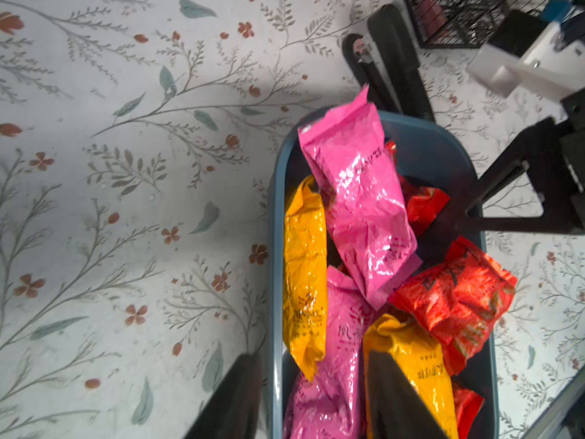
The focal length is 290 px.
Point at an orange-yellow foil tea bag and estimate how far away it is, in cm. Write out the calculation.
Location: (303, 292)
Endpoints: (284, 278), (326, 278)
Size in the image = 326 - 284 = 42 px
True size ≈ 2.4 cm
Distance from the camera = focal length · true size / size in the image = 290 · 2.4 / 42 = 16.6 cm
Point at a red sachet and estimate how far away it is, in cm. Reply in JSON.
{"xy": [458, 297], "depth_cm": 17.6}
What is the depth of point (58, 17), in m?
0.216
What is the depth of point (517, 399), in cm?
32.5
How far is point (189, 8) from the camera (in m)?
0.260
